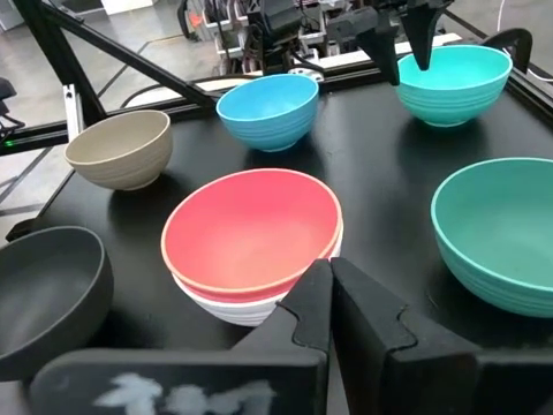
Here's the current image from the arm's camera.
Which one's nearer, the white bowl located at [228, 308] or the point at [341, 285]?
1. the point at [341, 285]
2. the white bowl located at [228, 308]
1. the point at [341, 285]
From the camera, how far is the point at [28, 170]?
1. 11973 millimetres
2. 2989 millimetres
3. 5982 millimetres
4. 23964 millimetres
2. 2989 millimetres
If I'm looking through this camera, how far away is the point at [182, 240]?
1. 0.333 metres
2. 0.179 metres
1. 0.333 metres
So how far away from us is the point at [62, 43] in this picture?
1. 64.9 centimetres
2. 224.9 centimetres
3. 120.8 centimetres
1. 64.9 centimetres
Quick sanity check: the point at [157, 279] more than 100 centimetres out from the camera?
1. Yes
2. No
2. No
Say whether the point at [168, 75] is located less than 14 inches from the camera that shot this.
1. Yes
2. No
2. No
